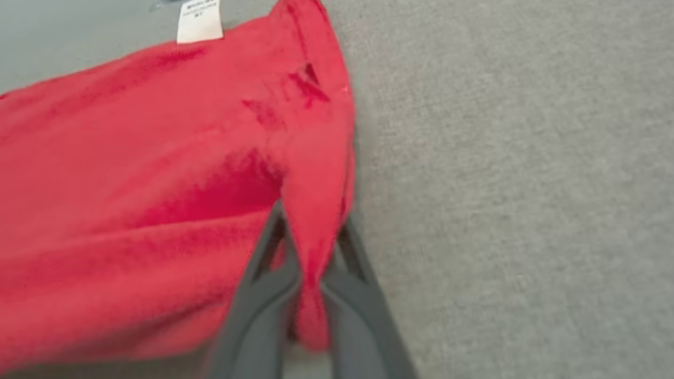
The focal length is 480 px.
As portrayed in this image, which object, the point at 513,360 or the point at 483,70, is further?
the point at 483,70

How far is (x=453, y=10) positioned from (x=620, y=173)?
0.117m

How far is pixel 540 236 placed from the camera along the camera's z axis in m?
0.145

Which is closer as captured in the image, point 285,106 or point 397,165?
point 397,165

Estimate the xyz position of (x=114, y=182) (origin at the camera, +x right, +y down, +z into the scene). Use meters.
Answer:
(-0.092, -0.003, 0.193)

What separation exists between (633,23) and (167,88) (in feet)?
0.686

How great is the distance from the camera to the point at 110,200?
0.183 meters

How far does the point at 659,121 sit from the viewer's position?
162 mm

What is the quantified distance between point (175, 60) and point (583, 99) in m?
0.191

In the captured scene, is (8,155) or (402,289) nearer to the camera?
(402,289)

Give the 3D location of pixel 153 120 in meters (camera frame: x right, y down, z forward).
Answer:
(-0.086, -0.032, 0.218)

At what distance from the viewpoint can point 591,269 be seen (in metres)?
0.135

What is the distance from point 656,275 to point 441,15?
15.1cm

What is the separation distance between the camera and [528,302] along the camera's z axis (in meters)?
0.133

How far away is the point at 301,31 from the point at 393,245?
12.8 cm

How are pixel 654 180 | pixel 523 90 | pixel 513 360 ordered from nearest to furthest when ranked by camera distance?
pixel 513 360 < pixel 654 180 < pixel 523 90

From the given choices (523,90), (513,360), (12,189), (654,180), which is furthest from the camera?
(12,189)

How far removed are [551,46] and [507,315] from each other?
0.396 ft

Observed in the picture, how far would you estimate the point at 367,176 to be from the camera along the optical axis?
172 mm

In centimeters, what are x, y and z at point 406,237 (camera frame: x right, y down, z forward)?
(2.2, 1.5, 15.4)

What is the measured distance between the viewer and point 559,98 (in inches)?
6.99

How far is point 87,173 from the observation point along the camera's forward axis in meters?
0.203

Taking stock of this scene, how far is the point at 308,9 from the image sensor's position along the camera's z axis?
240 millimetres
